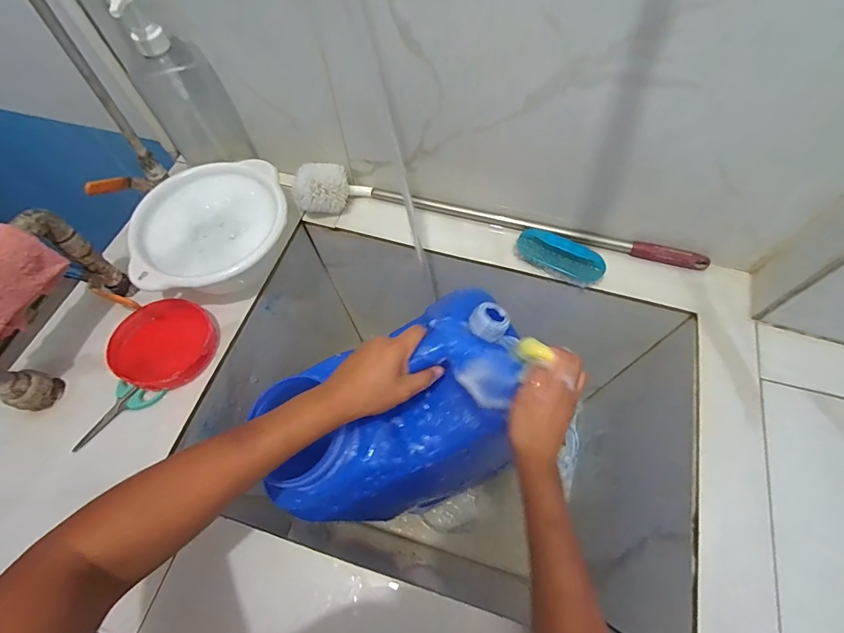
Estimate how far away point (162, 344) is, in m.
0.522
